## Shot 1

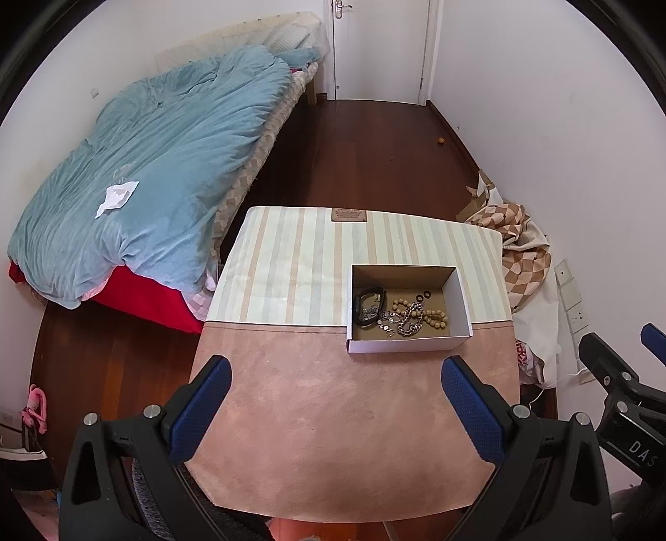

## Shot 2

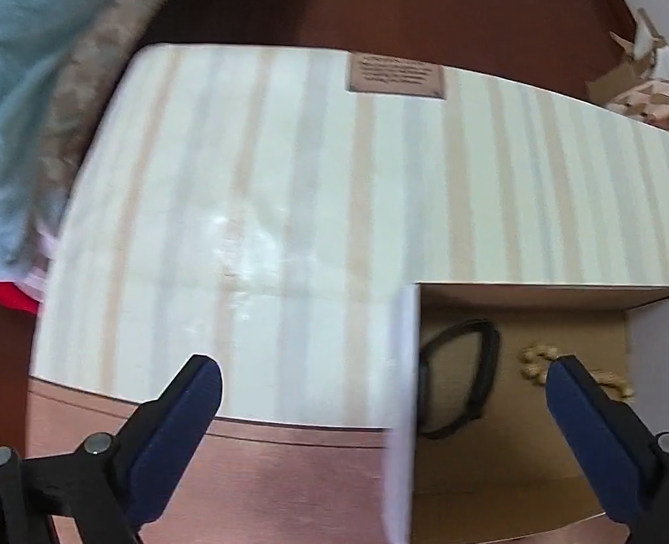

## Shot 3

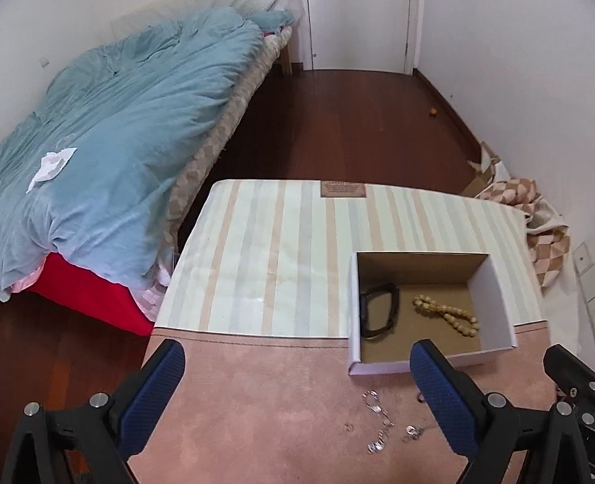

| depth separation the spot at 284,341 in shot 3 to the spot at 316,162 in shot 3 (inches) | 36 |
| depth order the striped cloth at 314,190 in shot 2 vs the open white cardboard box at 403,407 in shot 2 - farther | striped cloth |
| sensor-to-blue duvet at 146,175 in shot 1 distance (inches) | 16 |
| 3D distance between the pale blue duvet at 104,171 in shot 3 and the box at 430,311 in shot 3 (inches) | 20 |
